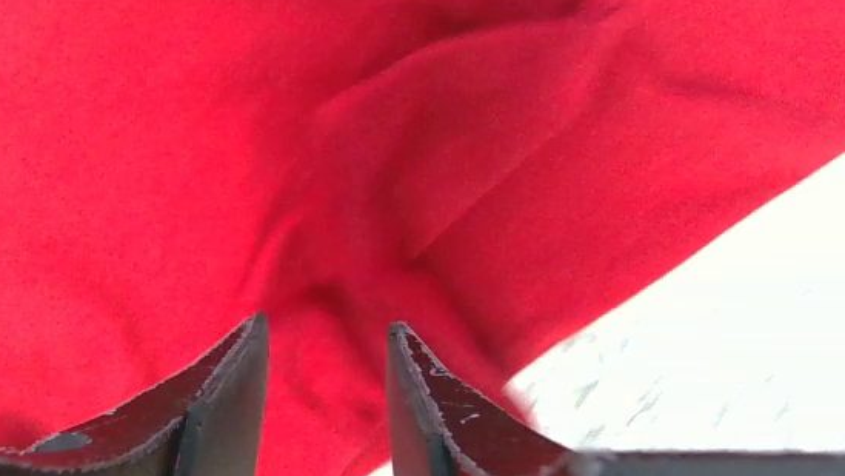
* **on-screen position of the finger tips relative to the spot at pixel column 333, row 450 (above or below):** above
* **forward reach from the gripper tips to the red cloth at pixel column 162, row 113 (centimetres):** 8.0
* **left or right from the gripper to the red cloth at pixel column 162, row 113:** left
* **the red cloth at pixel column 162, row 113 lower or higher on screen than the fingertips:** higher
